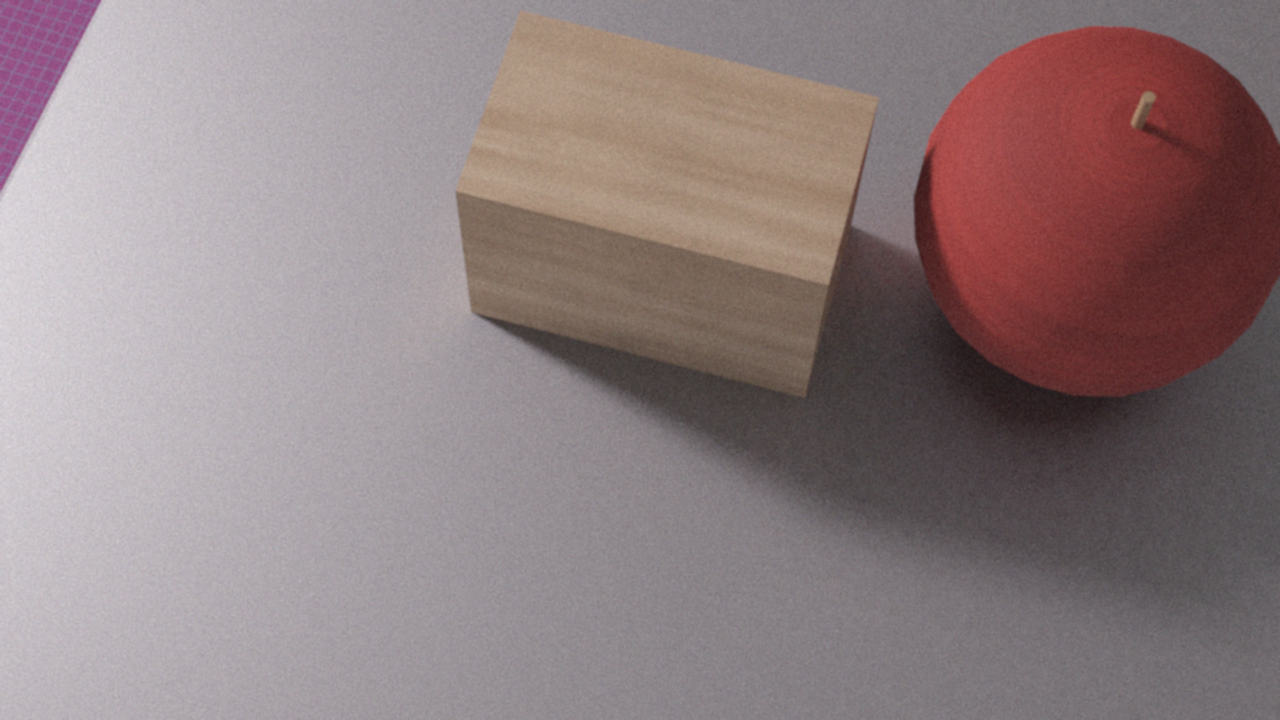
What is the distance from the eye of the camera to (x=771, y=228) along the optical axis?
1.464 feet

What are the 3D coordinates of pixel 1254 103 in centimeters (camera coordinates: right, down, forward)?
(13.0, -5.4, 45.5)

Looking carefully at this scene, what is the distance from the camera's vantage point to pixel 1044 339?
0.448 metres

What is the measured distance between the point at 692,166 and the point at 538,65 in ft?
0.135

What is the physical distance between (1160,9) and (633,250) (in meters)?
0.171

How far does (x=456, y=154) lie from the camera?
0.519 m

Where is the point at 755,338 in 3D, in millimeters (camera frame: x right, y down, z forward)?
(25, -5, 472)

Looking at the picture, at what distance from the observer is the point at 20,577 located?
47.2cm

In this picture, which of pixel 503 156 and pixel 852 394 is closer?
pixel 503 156

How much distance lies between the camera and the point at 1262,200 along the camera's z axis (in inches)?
17.43

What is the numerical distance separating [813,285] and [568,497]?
0.080 m

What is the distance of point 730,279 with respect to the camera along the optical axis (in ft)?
1.478

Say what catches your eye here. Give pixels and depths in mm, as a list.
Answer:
- block (661, 201): 449 mm

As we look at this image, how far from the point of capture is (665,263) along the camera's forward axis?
0.452m

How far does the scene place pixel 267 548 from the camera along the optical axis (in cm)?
47.6

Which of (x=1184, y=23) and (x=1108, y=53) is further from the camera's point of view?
(x=1184, y=23)

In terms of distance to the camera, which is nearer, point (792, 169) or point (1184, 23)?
point (792, 169)

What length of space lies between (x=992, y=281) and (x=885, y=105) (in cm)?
9.2
